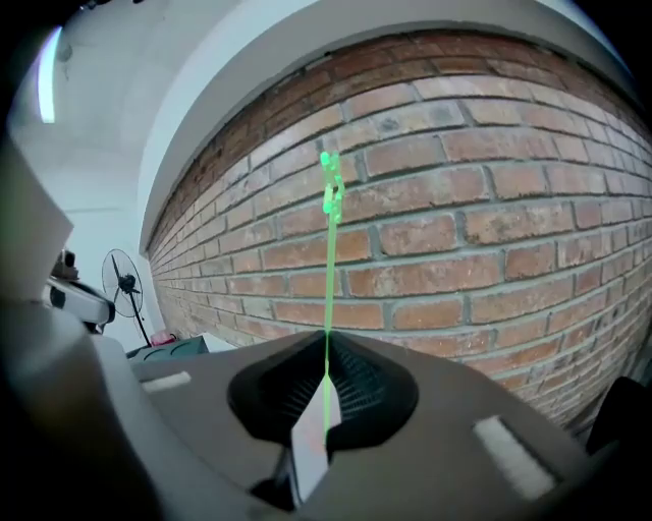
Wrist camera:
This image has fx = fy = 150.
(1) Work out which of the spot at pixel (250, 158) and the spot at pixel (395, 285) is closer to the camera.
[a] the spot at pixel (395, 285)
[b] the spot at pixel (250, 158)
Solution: [a]
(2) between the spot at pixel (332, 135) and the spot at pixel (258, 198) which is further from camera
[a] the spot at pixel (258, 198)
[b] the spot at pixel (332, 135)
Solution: [a]
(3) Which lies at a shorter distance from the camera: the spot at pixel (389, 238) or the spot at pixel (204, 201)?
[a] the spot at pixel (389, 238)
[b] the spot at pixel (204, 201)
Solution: [a]
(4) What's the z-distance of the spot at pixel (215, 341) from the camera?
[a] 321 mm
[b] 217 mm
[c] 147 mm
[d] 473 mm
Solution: [d]
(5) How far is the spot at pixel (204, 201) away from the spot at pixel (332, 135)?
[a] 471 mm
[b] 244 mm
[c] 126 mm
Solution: [a]
